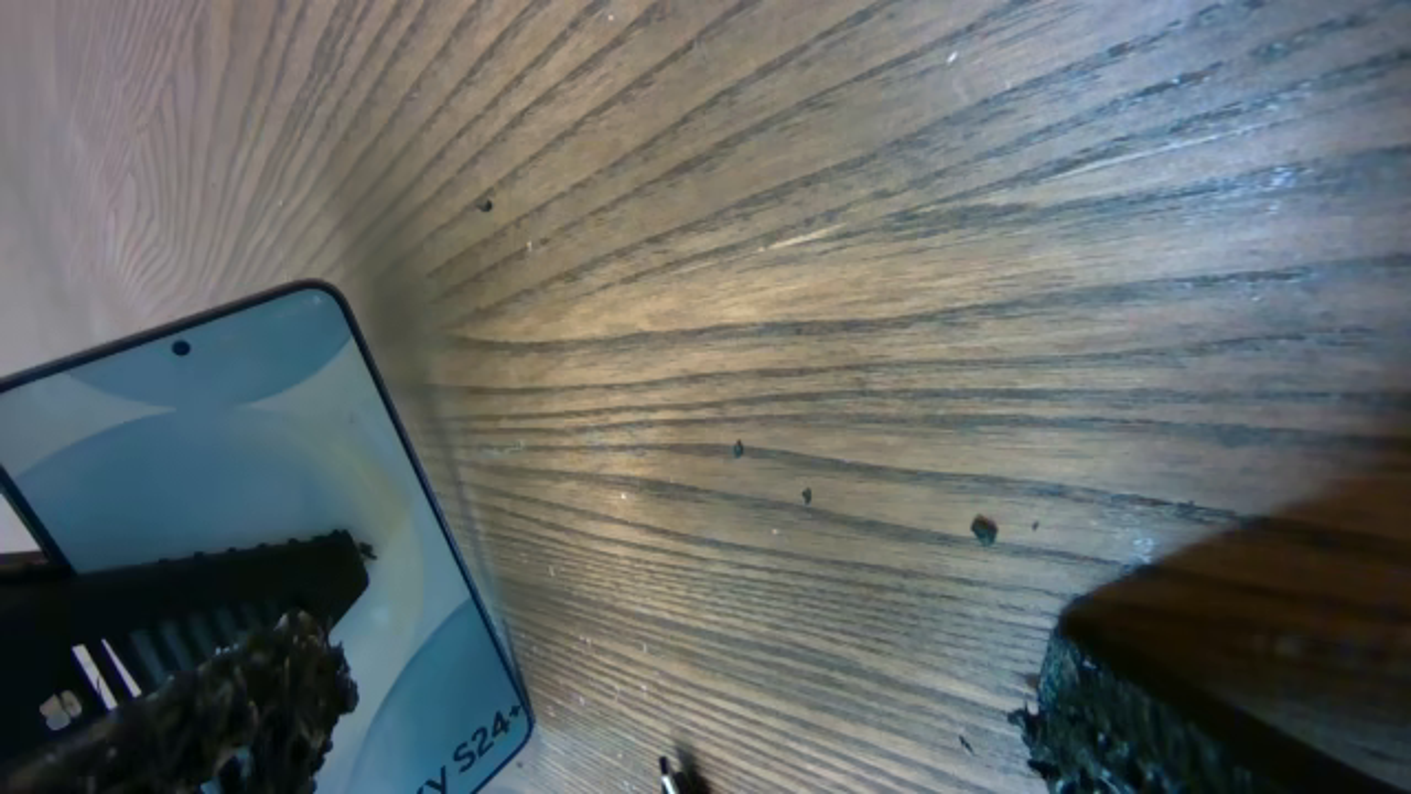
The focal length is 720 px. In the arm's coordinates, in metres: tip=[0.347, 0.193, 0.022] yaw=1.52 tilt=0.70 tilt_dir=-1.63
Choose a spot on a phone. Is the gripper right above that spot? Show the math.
Phone: at (203, 440)
Going straight down, the gripper lands at: (833, 539)
Offset right in the image: about -0.129 m
Offset up in the image: about -0.005 m (as if seen from straight overhead; perspective puts the point's pixel above the landing spot)
Image right, in the arm's axes = (cos(yaw), sin(yaw)) = (cos(1.52), sin(1.52)) = (0.051, 0.999)
Image up, in the arm's axes = (-sin(yaw), cos(yaw)) = (-0.999, 0.051)
Move = offset right * image right + offset up * image up = -0.129 * (0.051, 0.999) + (-0.005) * (-0.999, 0.051) = (-0.002, -0.129) m
Target = tip + move = (0.347, 0.193) + (-0.002, -0.129) = (0.345, 0.064) m
Length of the move = sqrt((-0.002)^2 + (-0.129)^2) = 0.129 m
Lined up (within 0.02 m)? 0.129 >= 0.02, so no
